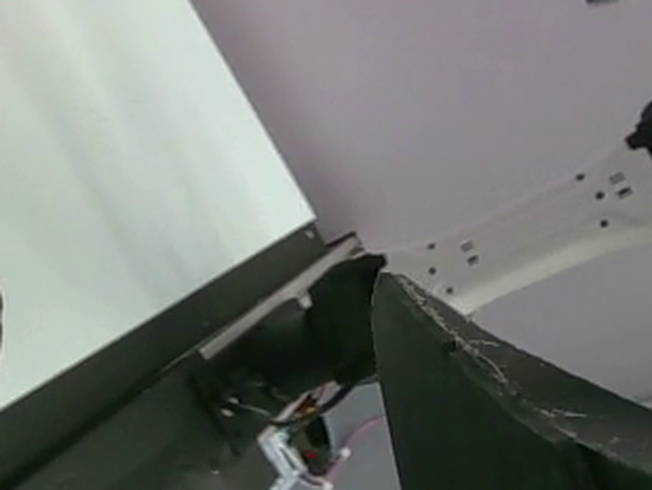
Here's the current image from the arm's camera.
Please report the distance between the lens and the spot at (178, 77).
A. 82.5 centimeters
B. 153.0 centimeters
A.
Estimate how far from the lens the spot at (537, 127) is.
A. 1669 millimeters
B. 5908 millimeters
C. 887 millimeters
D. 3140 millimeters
C.
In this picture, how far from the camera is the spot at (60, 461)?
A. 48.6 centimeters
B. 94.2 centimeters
A.
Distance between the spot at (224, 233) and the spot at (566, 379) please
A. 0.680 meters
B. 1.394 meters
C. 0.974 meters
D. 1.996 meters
A.
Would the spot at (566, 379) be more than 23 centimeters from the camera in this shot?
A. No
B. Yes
A.
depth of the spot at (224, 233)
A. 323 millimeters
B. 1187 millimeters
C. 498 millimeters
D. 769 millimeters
D.
